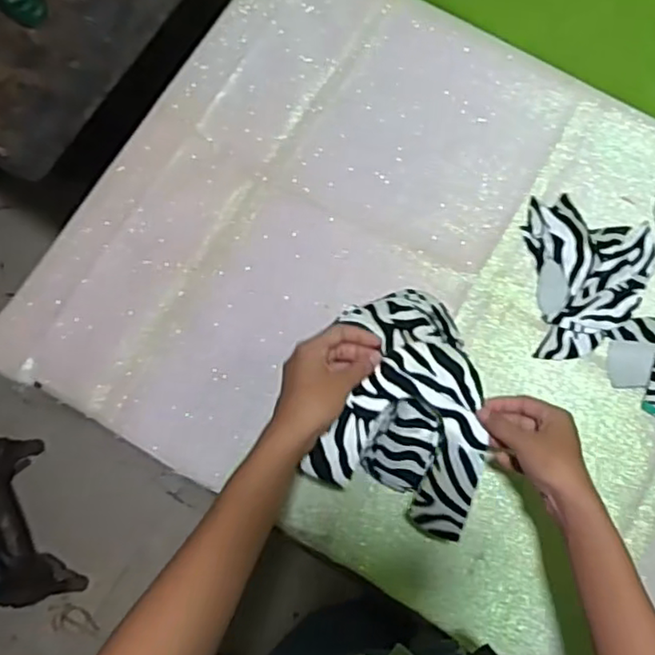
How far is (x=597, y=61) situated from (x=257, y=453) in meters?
0.569

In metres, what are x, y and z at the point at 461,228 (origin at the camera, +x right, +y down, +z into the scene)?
(0.155, -0.111, 0.707)

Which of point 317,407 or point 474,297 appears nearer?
point 317,407

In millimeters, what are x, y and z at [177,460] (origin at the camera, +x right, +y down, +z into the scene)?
(-150, 142, 710)

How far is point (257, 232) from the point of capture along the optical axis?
758 millimetres

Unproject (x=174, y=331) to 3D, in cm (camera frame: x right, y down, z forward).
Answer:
(-16.1, 0.7, 75.7)

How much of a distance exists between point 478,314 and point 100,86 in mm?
542

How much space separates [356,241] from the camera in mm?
734

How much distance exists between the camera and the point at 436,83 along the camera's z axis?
29.42 inches

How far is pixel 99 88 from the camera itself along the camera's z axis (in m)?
0.853

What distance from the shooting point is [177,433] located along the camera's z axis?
720 mm

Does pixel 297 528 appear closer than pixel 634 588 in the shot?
No

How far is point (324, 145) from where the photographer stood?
769 millimetres

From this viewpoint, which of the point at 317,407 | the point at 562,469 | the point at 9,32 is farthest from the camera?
the point at 9,32

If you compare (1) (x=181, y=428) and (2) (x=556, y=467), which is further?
(1) (x=181, y=428)

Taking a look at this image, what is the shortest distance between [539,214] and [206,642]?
1.709 feet

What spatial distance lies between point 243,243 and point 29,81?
0.344 metres

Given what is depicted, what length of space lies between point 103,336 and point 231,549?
0.384m

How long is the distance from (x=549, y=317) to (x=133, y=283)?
18.23 inches

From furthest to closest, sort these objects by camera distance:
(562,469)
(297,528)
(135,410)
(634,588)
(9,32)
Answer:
(9,32)
(135,410)
(297,528)
(562,469)
(634,588)

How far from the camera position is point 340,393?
1.762 feet

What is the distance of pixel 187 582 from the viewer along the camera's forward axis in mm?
437

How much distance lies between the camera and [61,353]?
29.91 inches
